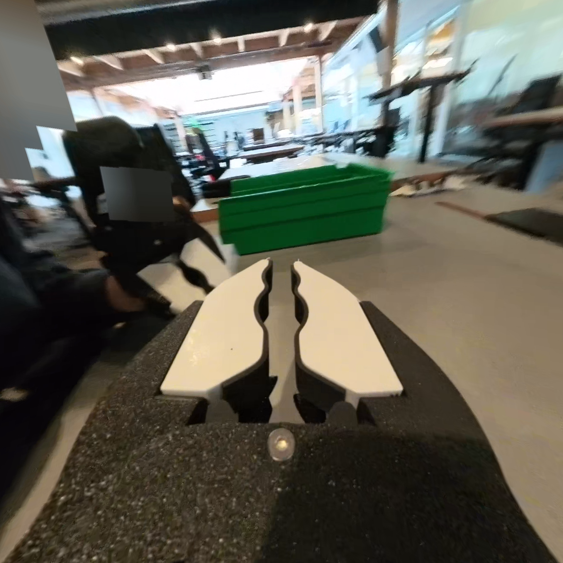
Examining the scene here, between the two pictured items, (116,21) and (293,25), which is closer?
(116,21)

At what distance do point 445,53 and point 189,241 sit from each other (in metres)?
6.82

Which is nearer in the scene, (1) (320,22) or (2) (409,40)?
(1) (320,22)

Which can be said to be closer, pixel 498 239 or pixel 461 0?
pixel 498 239

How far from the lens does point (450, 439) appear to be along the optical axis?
5.3 cm

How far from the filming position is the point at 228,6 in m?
3.73

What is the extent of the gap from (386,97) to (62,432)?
3896mm

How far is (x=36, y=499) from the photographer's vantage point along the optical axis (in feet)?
0.49

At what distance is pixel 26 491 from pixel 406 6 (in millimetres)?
7469

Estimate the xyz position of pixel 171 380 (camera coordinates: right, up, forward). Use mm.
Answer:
(-30, -27, 65)

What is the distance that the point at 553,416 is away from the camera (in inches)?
5.84

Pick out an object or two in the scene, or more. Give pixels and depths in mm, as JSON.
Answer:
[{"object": "table", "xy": [426, 304], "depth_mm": 251}]

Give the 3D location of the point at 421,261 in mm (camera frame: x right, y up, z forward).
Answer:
(193, 28, 325)

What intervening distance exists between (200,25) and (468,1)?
4.39 m

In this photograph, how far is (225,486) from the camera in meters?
0.04

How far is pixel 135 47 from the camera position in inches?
149.89

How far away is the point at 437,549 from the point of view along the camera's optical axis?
0.119 ft

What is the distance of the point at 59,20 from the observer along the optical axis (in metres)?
3.22
